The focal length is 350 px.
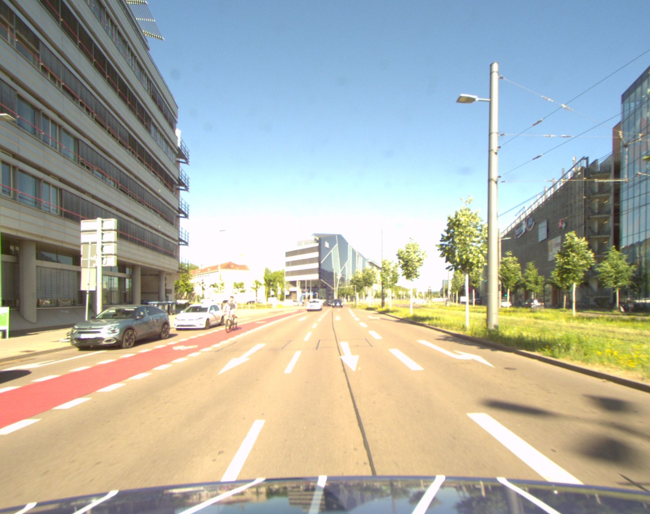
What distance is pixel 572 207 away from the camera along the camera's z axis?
6776 centimetres

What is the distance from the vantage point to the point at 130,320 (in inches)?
484

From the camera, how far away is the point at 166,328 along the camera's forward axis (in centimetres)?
1454

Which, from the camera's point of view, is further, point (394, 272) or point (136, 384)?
point (394, 272)

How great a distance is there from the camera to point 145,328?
1299 cm

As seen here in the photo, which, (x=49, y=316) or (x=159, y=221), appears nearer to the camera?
(x=49, y=316)

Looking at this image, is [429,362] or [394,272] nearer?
[429,362]

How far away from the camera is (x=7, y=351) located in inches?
442

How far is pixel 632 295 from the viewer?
4565 cm

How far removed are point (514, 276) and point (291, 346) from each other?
32.8 m

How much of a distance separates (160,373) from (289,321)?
57.6 ft

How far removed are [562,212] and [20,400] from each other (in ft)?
275

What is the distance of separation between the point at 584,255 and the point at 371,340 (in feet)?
74.0

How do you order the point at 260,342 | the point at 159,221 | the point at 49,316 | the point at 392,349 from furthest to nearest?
the point at 159,221 > the point at 49,316 > the point at 260,342 > the point at 392,349

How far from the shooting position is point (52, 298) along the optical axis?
18.6 metres

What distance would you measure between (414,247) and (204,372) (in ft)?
73.5

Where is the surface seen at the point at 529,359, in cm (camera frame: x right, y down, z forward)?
(493, 249, 816)

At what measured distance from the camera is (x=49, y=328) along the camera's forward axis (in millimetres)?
16991

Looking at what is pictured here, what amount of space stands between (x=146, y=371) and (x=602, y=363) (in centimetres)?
1023

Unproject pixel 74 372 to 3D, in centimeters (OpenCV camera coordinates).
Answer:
(-637, 294, 852)

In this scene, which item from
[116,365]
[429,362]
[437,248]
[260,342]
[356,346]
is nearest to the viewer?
[429,362]

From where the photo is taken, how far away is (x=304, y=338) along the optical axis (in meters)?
14.6

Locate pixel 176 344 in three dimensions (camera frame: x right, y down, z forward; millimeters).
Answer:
(-5991, 3545, 13688)
